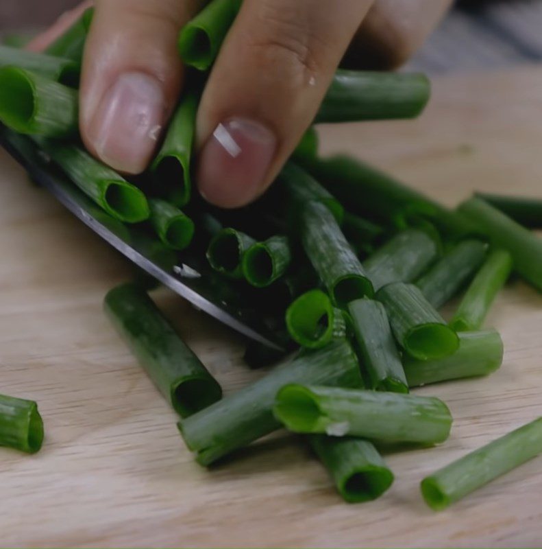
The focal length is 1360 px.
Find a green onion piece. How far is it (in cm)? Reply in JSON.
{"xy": [260, 400], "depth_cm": 18.6}
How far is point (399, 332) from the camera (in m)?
0.198
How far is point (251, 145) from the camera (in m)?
0.208
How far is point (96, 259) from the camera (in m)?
0.235
